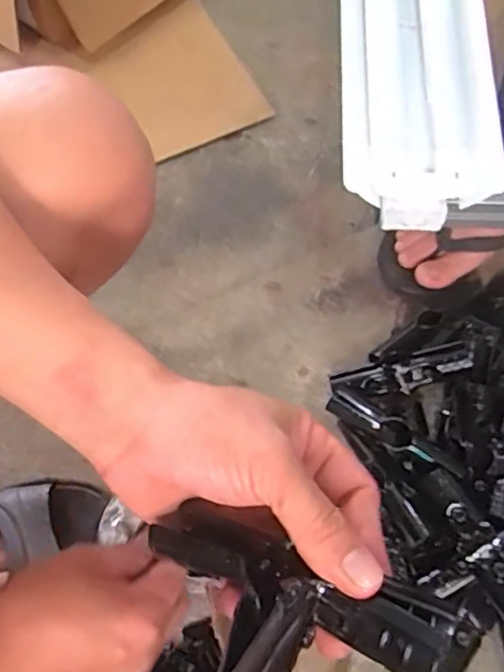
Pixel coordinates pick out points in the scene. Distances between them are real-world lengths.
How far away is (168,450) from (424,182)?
350mm

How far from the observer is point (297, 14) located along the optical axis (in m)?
0.91

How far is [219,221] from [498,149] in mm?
327

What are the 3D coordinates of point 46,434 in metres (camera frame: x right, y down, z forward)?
(-0.209, 0.099, 0.673)

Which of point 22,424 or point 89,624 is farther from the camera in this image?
point 22,424

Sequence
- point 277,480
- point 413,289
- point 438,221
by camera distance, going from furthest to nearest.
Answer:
1. point 413,289
2. point 438,221
3. point 277,480

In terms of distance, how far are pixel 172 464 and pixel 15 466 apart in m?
0.40

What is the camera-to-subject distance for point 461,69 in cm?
58.4

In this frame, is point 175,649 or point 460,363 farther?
point 460,363

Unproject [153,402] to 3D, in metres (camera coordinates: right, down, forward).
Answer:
(-0.045, 0.030, 0.300)

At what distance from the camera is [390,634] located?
285 mm

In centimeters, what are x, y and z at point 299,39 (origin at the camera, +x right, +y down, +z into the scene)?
(6.3, -39.8, 89.2)

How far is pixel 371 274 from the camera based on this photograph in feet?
2.40

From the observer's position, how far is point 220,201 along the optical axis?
0.77 m

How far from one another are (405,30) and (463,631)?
538 mm

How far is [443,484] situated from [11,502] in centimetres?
37.8

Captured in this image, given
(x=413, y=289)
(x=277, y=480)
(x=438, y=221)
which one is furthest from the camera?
(x=413, y=289)

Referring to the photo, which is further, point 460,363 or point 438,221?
point 460,363

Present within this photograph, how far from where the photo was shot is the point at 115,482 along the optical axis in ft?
1.04

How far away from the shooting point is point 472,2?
621 mm

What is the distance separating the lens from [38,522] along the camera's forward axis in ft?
1.90

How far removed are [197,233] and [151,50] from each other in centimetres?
29.7

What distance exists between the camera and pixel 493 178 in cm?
52.8
